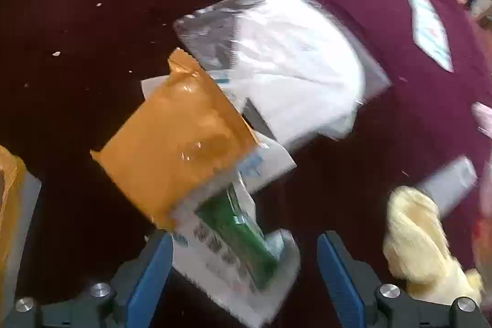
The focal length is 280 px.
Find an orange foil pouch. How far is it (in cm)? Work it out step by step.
Position in the image: (187, 133)
Edge pixels: (121, 190), (222, 92)
Apparent size = √((222 − 121)² + (190 − 92)²) = 141 px
Real size ≈ 6.9 cm
Distance = focal length × real size ÷ apparent size = 280 × 6.9 ÷ 141 = 13.7 cm
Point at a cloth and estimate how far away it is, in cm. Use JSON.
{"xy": [50, 108], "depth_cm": 14.9}
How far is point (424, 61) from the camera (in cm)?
28.1
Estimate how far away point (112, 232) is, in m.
0.139
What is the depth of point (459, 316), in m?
0.055
